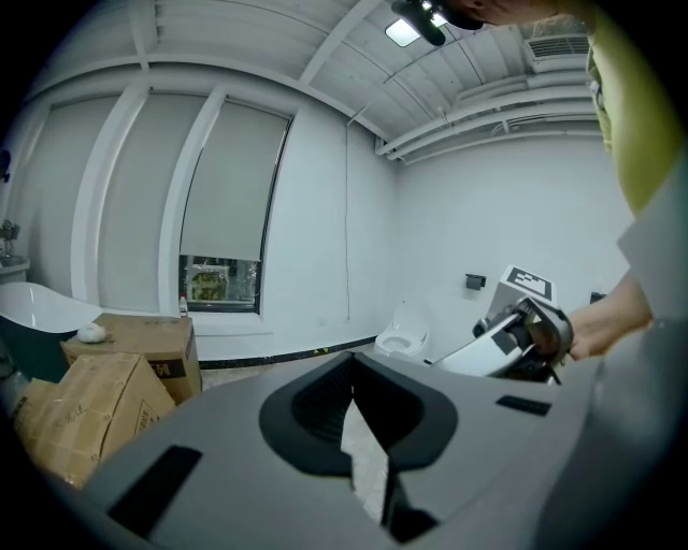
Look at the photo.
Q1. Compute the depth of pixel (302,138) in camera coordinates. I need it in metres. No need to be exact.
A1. 1.3 m

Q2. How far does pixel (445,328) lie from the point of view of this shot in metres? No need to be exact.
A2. 1.5 m

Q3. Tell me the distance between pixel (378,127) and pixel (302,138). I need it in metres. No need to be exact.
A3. 0.9 m

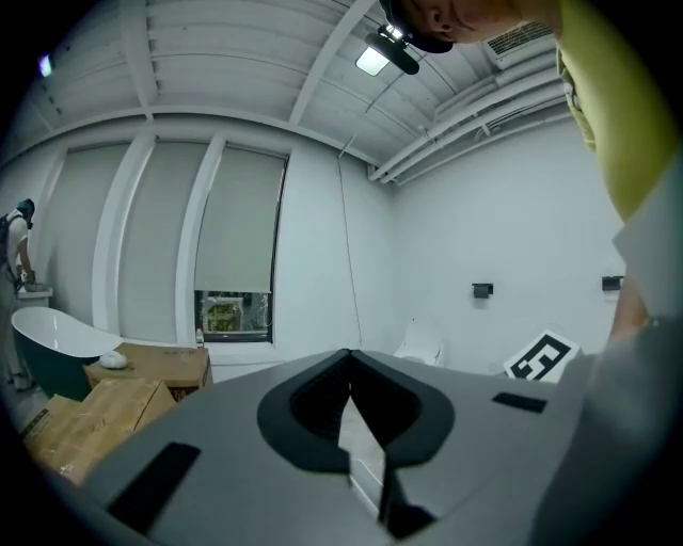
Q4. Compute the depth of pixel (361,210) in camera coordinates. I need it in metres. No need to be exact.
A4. 1.9 m

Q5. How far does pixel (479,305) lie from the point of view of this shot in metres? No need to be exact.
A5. 1.2 m

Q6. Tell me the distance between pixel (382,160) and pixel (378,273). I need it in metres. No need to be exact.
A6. 1.5 m

